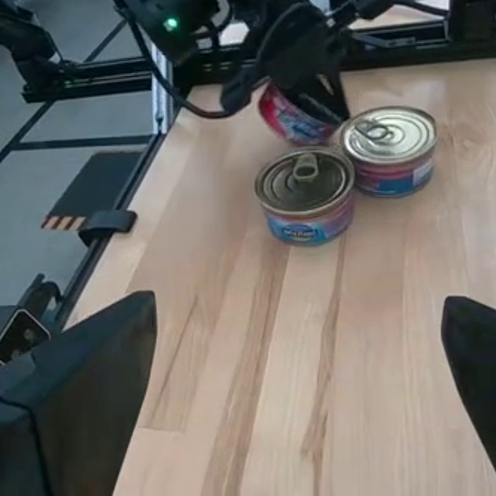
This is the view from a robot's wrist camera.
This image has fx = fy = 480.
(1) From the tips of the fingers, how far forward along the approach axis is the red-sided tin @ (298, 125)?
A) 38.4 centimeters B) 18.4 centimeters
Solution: A) 38.4 centimeters
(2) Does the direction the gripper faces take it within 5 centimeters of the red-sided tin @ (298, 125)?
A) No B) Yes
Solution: B) Yes
